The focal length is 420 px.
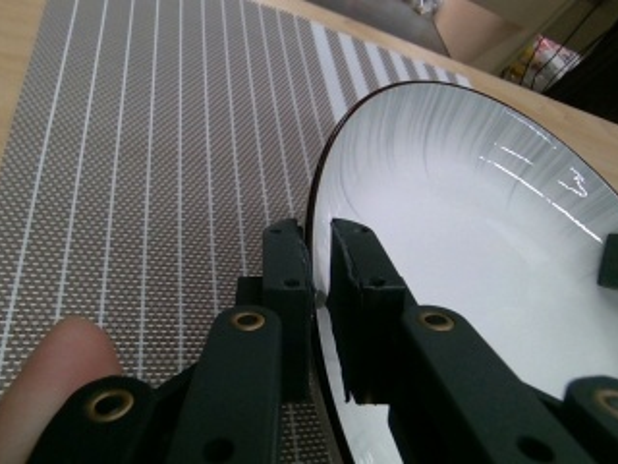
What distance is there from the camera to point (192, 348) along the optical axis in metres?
0.138

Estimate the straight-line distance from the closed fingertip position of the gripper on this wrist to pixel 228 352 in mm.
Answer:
54

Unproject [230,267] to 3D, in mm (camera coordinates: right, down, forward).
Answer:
(-30, 14, 160)

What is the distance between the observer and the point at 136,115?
0.175 meters

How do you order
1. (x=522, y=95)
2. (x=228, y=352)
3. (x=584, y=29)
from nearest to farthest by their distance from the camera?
(x=228, y=352)
(x=522, y=95)
(x=584, y=29)

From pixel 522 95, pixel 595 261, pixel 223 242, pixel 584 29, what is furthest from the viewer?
pixel 584 29

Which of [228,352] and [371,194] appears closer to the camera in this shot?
[228,352]

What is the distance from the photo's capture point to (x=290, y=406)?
14.0 cm

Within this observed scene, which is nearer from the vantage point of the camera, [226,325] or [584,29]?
[226,325]

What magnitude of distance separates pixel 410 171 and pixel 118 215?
0.116m

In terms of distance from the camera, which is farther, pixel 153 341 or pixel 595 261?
pixel 595 261

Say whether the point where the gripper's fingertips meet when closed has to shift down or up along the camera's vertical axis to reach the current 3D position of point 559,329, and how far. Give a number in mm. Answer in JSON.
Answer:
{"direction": "down", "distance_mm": 32}

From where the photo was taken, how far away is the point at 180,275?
0.149 metres

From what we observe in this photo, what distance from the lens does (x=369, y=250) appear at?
8.9cm

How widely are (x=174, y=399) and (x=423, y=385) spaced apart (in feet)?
0.123

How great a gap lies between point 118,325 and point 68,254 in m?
0.030

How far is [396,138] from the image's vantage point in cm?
16.8

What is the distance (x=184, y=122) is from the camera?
0.608ft

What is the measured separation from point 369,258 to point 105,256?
0.098 m

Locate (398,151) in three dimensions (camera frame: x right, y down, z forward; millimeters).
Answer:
(36, -32, 172)

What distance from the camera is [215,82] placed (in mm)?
208

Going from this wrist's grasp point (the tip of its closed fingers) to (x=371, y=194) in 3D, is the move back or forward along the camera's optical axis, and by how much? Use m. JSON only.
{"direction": "forward", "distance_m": 0.051}

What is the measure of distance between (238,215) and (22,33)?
12.0cm

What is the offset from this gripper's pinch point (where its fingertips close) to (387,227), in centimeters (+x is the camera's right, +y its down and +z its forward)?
(2.9, -0.9, 5.1)

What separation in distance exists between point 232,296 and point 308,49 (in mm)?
180

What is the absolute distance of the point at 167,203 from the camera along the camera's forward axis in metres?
0.161

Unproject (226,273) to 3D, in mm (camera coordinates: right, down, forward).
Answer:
(-32, 16, 158)
